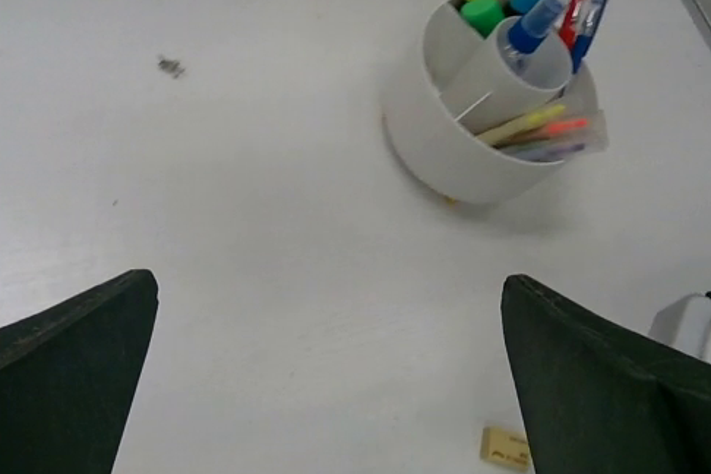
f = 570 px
The small beige eraser at column 503, row 446, left or right of the fingertips, and how much?
(A) 113 mm left (B) 113 mm right

B

Please estimate how far the small beige eraser at column 503, row 446 lies ahead of the gripper tips along its pointing axis.
(A) 45 mm (B) 93 mm (C) 191 mm (D) 395 mm

A

